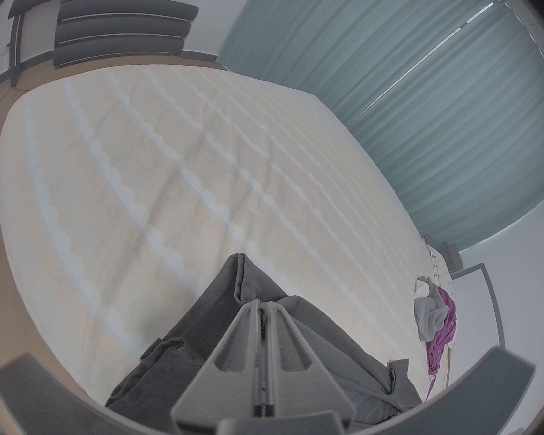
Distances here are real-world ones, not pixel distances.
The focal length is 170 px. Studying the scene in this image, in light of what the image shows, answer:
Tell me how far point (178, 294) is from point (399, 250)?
704mm

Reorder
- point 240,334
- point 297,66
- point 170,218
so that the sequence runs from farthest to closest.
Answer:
point 297,66 > point 170,218 > point 240,334

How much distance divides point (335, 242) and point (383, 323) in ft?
0.728

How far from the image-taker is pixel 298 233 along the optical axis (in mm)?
261

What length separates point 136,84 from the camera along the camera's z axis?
0.199 metres

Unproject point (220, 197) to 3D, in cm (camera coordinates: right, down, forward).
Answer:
(-6.5, -2.5, 20.8)

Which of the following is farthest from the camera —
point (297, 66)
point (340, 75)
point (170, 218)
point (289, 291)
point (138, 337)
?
point (297, 66)

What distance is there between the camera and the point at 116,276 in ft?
0.348

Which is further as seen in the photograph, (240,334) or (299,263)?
(299,263)

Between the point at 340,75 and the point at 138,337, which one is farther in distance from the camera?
the point at 340,75

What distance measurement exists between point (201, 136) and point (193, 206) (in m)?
0.129

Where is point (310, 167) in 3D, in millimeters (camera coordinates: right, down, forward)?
(92, -118, 390)

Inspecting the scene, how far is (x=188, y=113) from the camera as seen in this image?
9.66 inches

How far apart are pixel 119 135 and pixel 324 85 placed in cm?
163.9

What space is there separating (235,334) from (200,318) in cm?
8.4

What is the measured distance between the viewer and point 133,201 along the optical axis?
0.140 metres

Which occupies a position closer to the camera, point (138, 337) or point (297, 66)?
point (138, 337)

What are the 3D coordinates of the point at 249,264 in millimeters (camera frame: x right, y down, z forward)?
(-24, 51, 179)

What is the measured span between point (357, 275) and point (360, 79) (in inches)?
61.20

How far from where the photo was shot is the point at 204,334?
11.4cm

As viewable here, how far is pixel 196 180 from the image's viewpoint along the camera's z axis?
0.649 ft

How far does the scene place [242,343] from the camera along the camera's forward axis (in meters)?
0.056

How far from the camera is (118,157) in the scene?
0.146 m
